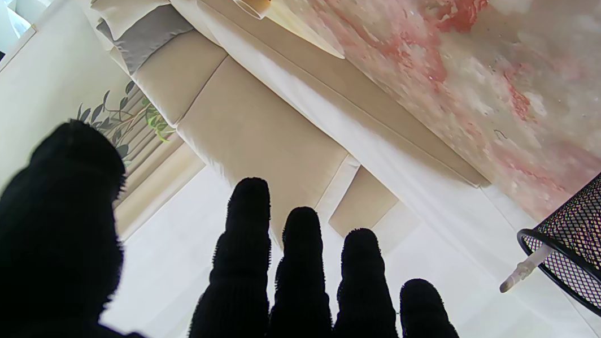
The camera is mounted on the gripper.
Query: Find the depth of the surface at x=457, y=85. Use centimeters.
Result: approximately 38.1 cm
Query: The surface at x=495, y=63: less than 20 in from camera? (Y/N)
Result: Y
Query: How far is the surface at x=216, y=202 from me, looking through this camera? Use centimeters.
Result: approximately 61.9 cm
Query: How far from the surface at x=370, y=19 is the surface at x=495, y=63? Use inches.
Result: approximately 7.6 in
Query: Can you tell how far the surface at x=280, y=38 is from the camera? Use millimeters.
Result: approximately 728 mm
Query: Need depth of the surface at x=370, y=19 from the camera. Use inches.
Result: approximately 17.2 in
